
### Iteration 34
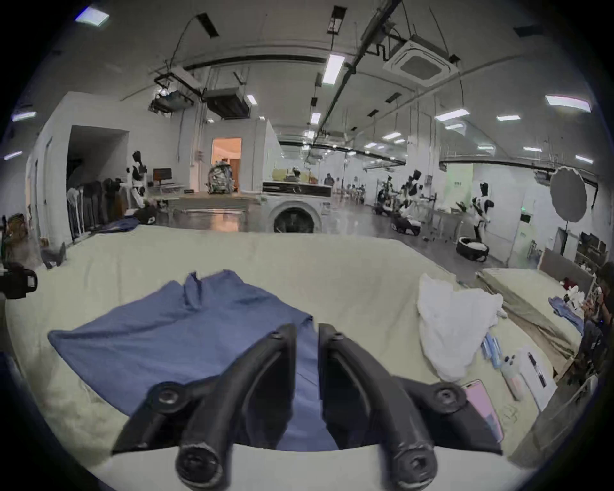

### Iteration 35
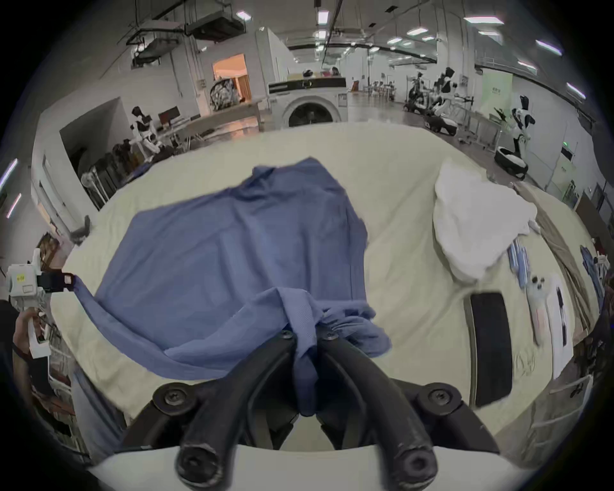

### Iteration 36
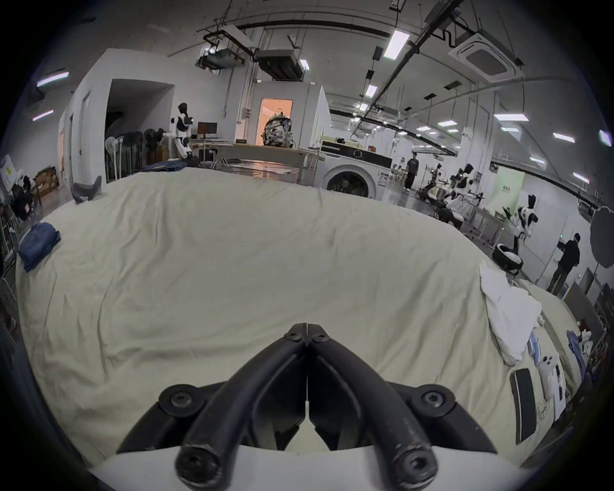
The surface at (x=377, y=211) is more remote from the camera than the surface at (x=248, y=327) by 50 cm.
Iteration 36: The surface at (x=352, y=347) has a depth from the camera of 20 cm.
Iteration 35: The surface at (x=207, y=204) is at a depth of 40 cm.
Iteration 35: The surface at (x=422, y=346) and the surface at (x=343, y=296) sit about 12 cm from each other.
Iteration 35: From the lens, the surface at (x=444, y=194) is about 31 cm away.
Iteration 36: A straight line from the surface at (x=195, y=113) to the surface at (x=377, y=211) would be 589 cm long.
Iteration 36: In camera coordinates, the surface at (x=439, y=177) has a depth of 496 cm.
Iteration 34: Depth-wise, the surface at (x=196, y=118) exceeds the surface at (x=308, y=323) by 396 cm.
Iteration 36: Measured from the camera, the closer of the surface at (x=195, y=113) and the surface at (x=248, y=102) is the surface at (x=195, y=113).
